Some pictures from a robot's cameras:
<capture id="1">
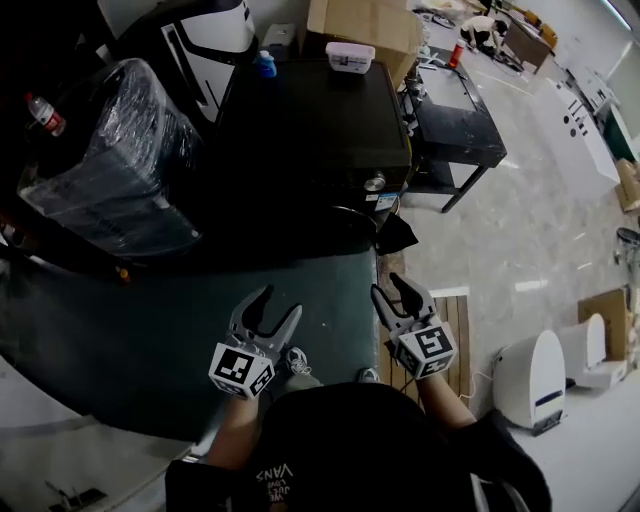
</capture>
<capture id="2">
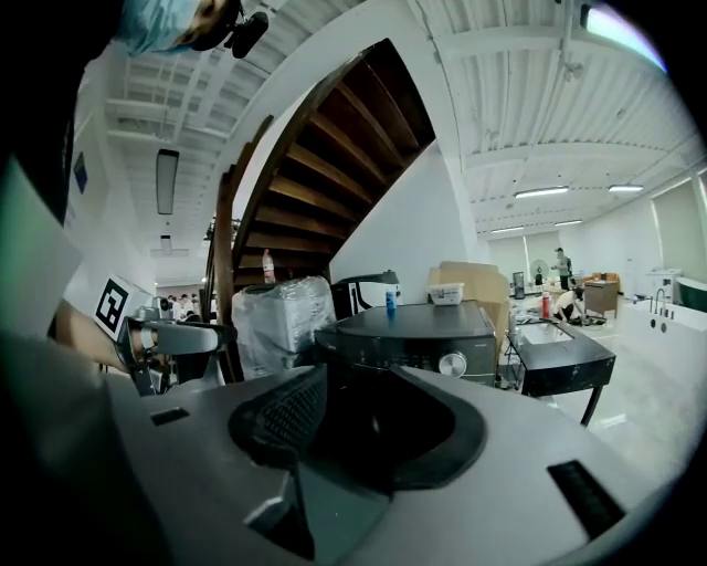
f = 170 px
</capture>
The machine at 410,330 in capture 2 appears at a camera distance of 0.47 metres.
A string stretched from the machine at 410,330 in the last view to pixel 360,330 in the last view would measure 0.17 metres.
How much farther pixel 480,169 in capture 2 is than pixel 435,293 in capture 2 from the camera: 1.05 metres.
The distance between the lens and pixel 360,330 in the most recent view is 0.55 metres.
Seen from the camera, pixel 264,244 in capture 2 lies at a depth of 1.45 metres.
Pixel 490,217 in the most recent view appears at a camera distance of 3.75 metres.
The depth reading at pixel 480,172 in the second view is 2.16 metres.
